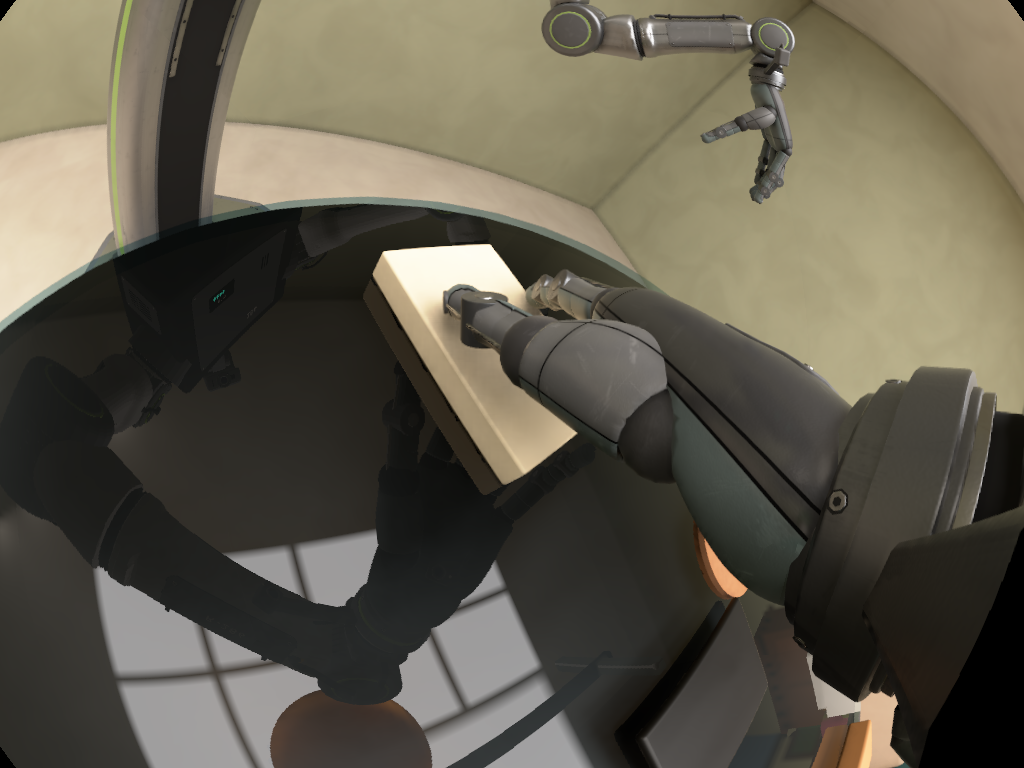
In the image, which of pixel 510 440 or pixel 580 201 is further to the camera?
pixel 580 201

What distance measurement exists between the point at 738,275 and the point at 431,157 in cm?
211.3

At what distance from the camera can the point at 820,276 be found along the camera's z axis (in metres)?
1.761

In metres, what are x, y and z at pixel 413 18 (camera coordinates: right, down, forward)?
(-0.444, -1.647, 1.093)

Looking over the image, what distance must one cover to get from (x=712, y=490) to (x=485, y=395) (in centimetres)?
12.9

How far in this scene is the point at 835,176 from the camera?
1527mm

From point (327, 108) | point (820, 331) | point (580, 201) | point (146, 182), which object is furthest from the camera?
point (580, 201)

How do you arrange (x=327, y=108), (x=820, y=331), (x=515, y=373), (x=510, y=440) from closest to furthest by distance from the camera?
(x=515, y=373) → (x=510, y=440) → (x=327, y=108) → (x=820, y=331)

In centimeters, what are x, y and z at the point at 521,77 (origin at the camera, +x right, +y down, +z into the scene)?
(5.2, -169.4, 161.1)

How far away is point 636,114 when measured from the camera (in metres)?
2.097

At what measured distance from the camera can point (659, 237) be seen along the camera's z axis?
101.82 inches

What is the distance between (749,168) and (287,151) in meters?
2.779

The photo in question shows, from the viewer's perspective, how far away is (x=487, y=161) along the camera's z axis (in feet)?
6.971

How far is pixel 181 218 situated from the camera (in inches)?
19.13

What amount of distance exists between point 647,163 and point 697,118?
578 mm

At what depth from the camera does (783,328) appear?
2003mm

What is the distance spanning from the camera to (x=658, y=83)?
73.16 inches

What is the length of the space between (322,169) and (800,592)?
5.989ft

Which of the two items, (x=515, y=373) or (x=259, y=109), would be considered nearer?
(x=515, y=373)

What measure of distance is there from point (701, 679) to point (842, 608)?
22.5 centimetres

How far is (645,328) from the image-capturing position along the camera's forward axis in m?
0.101

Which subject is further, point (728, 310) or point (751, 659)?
point (728, 310)

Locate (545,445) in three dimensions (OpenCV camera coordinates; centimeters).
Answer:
(1.7, 3.1, 18.7)
